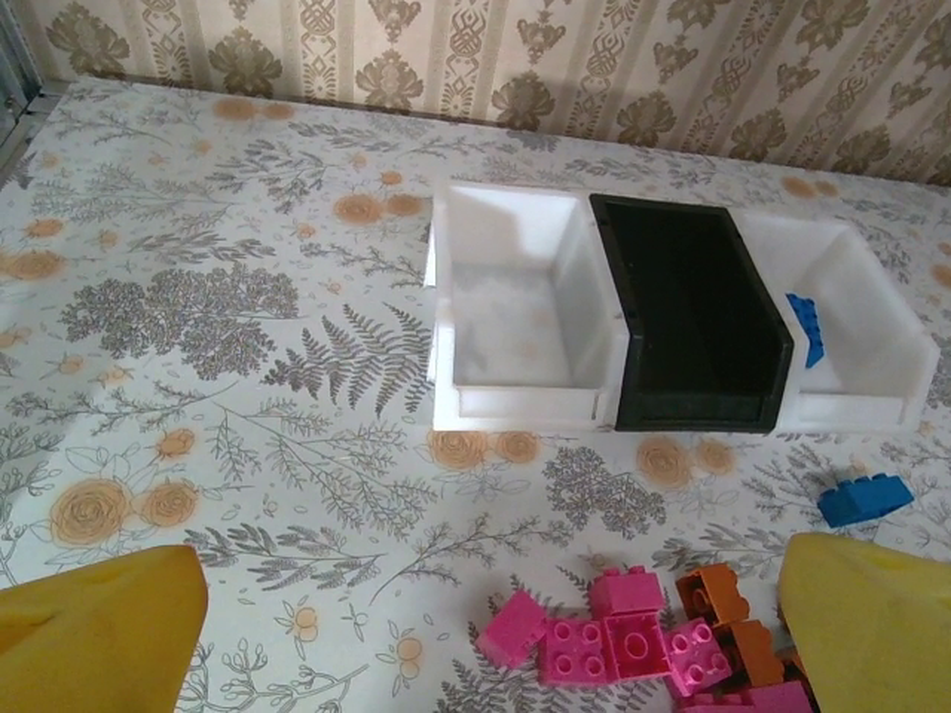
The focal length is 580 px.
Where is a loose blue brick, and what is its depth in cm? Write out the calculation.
Position in the image: (865, 498)
Edge pixels: (859, 477), (870, 520)
Span in pixels = sqrt((870 - 859)^2 + (520 - 477)^2) = 44 px
Physical span: about 3.0 cm
Distance = focal length * physical span / span in pixels = 580 * 3.0 / 44 = 39.5 cm
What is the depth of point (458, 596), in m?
0.331
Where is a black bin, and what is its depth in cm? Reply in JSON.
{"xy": [699, 407], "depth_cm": 39.6}
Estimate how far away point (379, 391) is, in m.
0.402
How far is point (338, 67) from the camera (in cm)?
57.6
